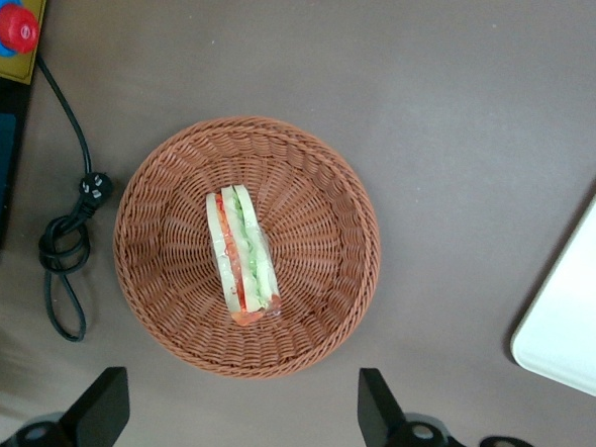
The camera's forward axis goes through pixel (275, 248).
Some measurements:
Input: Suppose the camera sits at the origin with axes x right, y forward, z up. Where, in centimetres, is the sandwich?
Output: (-3.3, 38.8, -0.7)
